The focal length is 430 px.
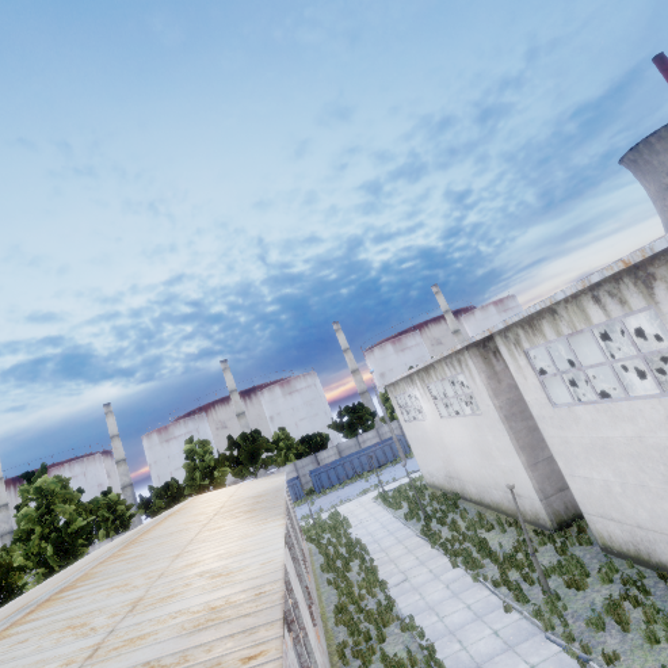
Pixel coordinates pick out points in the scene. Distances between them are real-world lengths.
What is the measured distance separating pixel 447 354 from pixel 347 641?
461 inches

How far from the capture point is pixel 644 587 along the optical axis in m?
12.6

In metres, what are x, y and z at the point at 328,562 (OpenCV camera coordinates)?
(-0.39, 12.13, 24.31)

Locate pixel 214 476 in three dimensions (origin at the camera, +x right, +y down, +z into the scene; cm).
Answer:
(-1610, 1881, 5898)

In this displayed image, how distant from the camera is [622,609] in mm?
12510

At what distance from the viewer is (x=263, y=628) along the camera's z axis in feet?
20.7

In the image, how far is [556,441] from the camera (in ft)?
51.5

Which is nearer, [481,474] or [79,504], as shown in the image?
[481,474]

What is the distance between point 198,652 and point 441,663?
29.4 feet

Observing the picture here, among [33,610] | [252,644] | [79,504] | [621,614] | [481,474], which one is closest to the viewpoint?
[252,644]

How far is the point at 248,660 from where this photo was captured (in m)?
5.50

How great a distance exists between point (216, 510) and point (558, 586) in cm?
1348

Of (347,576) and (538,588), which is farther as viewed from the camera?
(347,576)

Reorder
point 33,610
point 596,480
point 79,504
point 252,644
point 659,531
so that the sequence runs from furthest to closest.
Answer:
point 79,504
point 596,480
point 659,531
point 33,610
point 252,644

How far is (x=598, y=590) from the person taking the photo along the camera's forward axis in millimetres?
13725

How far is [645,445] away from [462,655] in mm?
7688

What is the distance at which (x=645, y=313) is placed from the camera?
57.8 feet

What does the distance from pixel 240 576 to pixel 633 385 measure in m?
15.5

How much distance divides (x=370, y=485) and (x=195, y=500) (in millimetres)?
19261

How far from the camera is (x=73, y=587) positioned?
1188cm

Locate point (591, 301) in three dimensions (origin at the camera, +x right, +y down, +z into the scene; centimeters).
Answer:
(669, -89, 1165)

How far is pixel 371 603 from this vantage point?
1853 centimetres

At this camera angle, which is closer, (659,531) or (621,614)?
(621,614)
